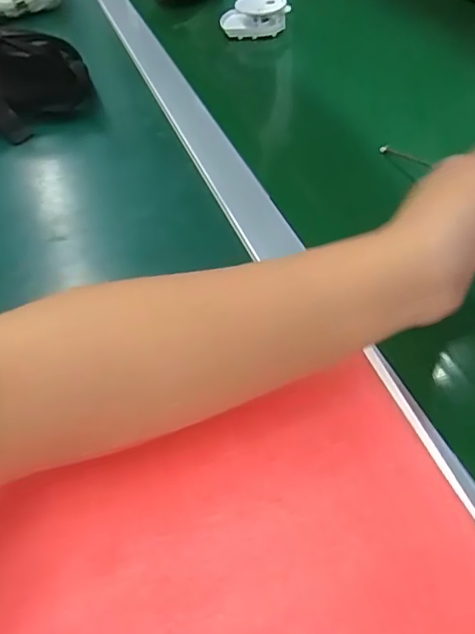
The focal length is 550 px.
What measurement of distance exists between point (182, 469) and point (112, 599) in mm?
66

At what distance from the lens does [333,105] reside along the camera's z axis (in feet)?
3.488

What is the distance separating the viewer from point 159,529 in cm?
28.4

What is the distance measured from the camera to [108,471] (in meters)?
0.303

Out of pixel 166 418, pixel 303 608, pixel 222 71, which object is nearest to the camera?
pixel 303 608

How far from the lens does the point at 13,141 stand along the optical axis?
1.756 ft

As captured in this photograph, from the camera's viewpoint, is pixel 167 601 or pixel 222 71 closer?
pixel 167 601

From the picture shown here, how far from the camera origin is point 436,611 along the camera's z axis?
25.0cm

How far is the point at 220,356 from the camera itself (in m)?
0.278

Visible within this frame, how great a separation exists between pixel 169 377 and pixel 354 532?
0.114 meters

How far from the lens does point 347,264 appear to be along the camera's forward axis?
0.902 feet

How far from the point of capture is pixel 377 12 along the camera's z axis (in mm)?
861

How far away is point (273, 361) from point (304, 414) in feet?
0.140

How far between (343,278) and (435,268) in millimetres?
44

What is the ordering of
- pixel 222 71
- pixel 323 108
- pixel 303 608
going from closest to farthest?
pixel 303 608 < pixel 222 71 < pixel 323 108

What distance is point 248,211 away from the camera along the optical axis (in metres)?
0.523

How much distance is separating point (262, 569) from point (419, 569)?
0.231 ft

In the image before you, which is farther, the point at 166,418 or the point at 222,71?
the point at 222,71

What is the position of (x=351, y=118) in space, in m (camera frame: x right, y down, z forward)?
(0.227, -0.399, 1.067)

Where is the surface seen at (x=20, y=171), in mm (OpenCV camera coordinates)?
(-210, -142, 511)

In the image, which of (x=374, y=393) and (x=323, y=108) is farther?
(x=323, y=108)

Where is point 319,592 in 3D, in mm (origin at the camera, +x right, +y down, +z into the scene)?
(36, 121, 261)

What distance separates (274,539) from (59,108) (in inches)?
19.14
